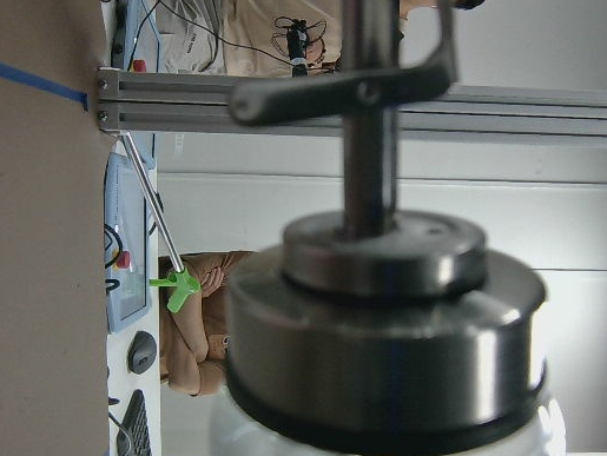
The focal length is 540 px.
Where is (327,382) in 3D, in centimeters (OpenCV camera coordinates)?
(0.8, 5.5, 19.2)

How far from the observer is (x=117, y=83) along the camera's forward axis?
1.888 feet

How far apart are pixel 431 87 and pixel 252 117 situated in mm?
75

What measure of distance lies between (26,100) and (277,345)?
13.52 inches

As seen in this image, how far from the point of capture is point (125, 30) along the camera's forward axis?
957 millimetres

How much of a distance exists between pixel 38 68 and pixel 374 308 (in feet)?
1.26

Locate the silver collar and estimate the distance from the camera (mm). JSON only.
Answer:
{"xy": [387, 332], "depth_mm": 185}

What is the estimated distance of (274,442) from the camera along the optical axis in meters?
0.24

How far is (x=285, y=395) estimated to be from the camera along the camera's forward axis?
202 millimetres

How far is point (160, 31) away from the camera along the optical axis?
1498 millimetres

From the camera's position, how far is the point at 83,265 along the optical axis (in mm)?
561

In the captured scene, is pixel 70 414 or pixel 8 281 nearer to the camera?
pixel 8 281

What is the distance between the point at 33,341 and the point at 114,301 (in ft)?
1.51

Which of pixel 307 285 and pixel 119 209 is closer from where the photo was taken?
pixel 307 285

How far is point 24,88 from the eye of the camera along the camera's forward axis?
0.43 meters

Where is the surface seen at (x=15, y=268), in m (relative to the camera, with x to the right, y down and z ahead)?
(-0.220, 0.031, 0.422)

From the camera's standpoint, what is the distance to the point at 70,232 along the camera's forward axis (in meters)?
0.53

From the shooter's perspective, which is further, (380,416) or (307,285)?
(307,285)
